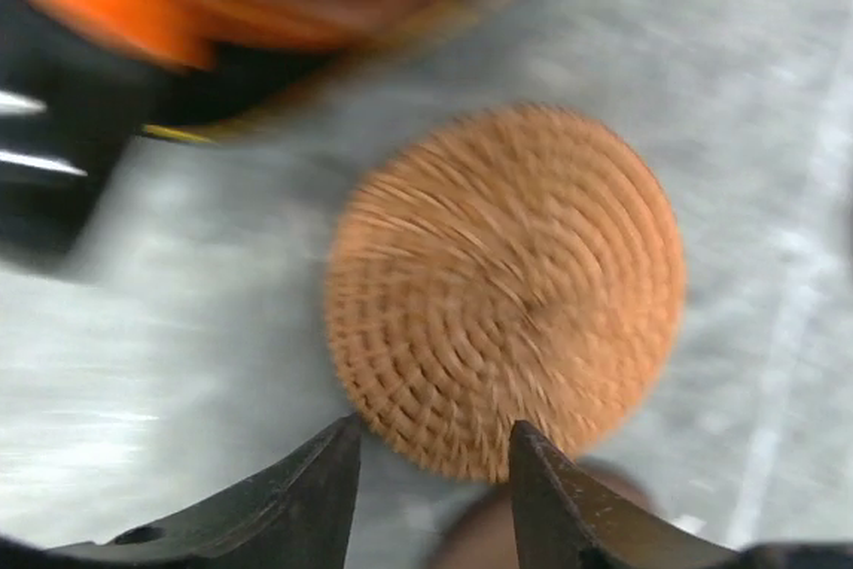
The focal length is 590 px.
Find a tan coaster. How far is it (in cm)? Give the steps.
Location: (505, 289)
Edges: (332, 352), (678, 232)
Apparent span = sqrt((678 - 332)^2 + (352 - 232)^2) = 366 px
True span: about 9.6 cm
Distance = focal length * true span / apparent span = 590 * 9.6 / 366 = 15.5 cm
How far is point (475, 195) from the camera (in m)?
0.136
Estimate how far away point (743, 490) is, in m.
0.204
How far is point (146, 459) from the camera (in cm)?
13.8
